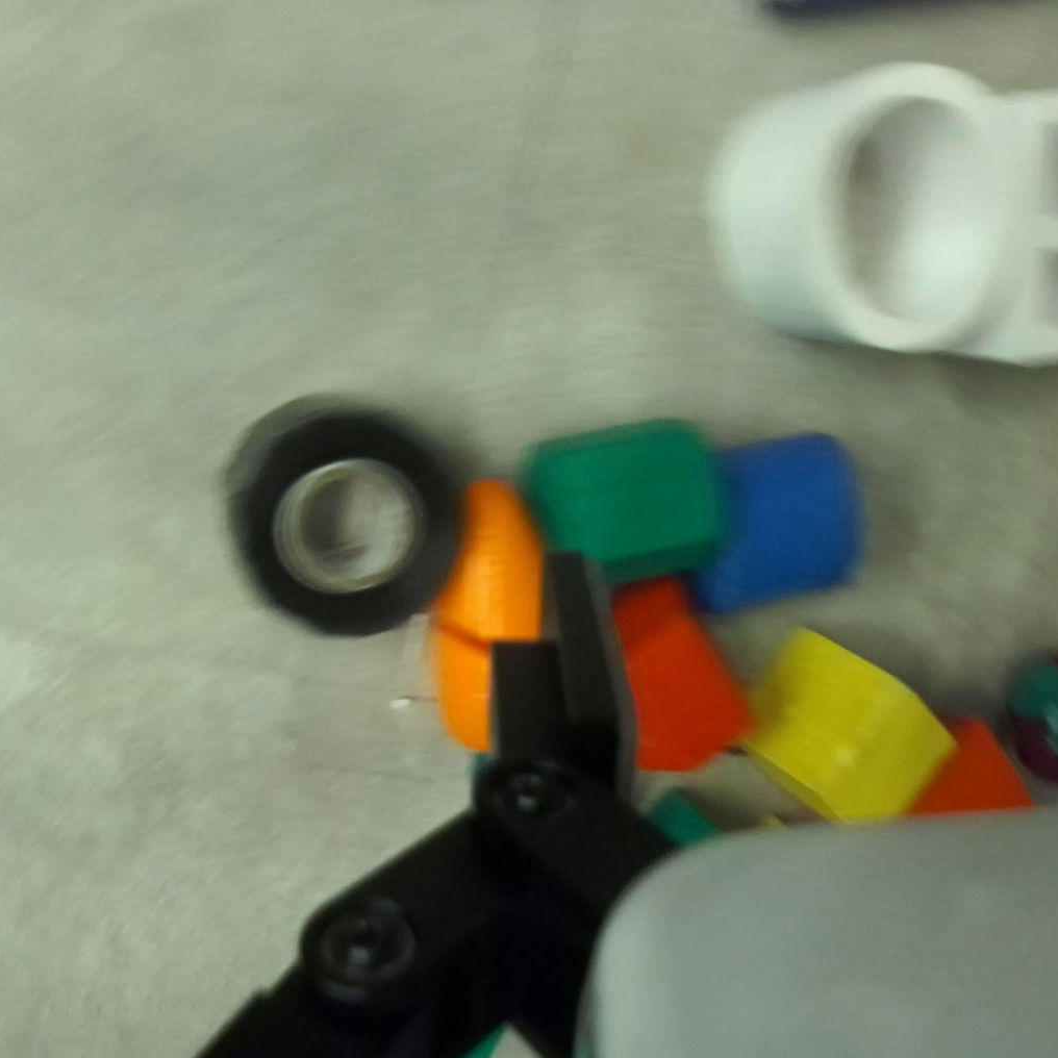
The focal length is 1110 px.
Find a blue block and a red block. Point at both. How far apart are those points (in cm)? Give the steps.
Blue block: pixel (791, 523), depth ≈ 29.1 cm
Red block: pixel (682, 679), depth ≈ 29.0 cm
Gap in the image plane ≈ 5.0 cm
Depth gap = 29.1 - 29.0 = 0.1 cm
Total distance = √(gap in the image plane² + depth gap²) = √(5.0² + 0.1²) = 5.0 cm
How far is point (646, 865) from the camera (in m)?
0.088
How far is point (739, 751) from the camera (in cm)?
33.9
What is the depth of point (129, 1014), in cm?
31.4
